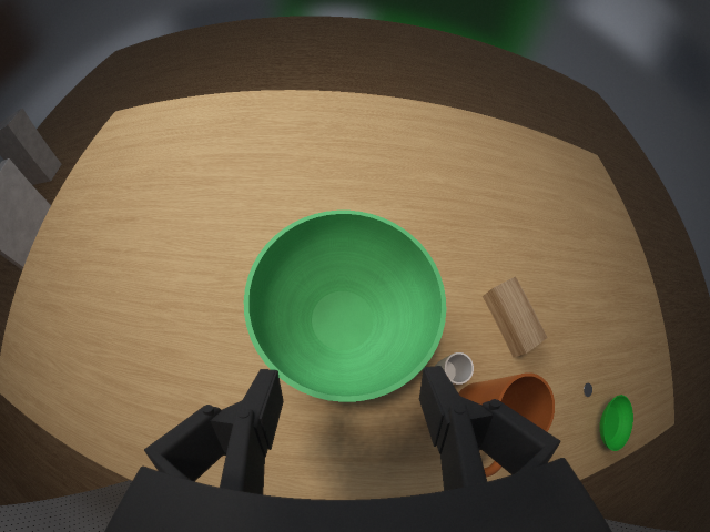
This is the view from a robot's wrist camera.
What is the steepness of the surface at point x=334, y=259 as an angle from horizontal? 47 degrees
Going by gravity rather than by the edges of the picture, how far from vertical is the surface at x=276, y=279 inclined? 27 degrees
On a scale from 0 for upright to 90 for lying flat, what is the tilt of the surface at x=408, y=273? 23 degrees
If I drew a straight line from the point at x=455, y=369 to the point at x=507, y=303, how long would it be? 10.4 cm
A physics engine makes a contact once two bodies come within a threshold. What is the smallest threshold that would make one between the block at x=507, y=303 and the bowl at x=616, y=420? 16.6 cm
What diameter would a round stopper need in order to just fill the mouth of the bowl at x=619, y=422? 8.4 cm
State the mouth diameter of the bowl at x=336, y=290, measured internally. 17.1 cm
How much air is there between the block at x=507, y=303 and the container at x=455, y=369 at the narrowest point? 7.9 cm
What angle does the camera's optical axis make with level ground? 64 degrees
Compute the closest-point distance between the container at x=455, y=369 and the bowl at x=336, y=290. 3.2 cm
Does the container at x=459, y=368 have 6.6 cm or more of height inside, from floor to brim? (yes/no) no
